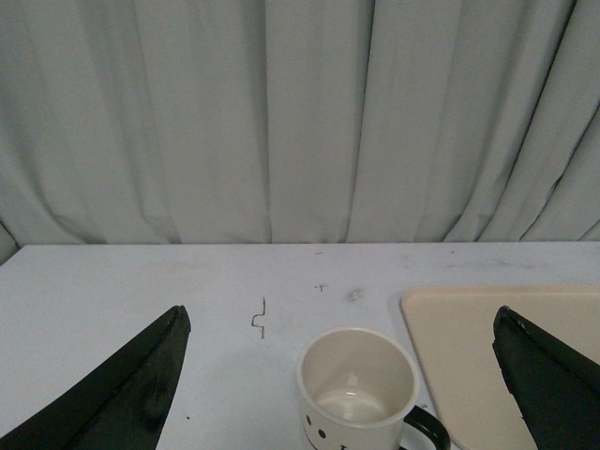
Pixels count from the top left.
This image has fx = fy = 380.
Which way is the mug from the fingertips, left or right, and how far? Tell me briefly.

Roughly 1.9 inches to the right for the mug.

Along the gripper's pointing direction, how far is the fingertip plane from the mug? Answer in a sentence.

That'd be 6.7 inches.

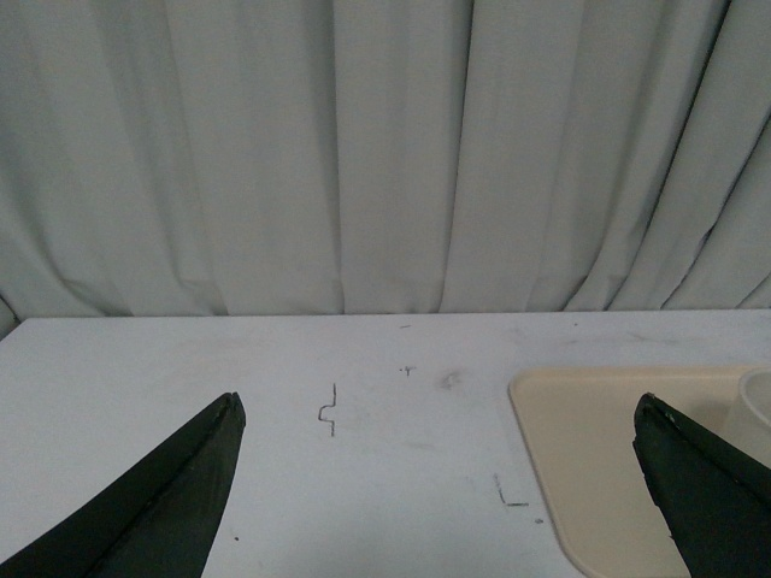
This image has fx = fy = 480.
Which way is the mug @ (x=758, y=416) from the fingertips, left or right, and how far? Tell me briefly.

Roughly 9.7 inches to the right for the mug @ (x=758, y=416).

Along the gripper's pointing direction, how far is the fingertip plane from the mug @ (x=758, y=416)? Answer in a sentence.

That'd be 6.4 inches.

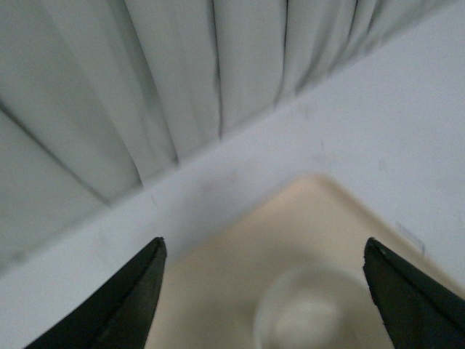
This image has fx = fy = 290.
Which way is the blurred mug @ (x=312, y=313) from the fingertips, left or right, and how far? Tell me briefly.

Roughly 2.5 inches to the right for the blurred mug @ (x=312, y=313).

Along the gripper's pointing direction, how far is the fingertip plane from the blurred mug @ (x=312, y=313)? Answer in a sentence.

That'd be 3.3 inches.

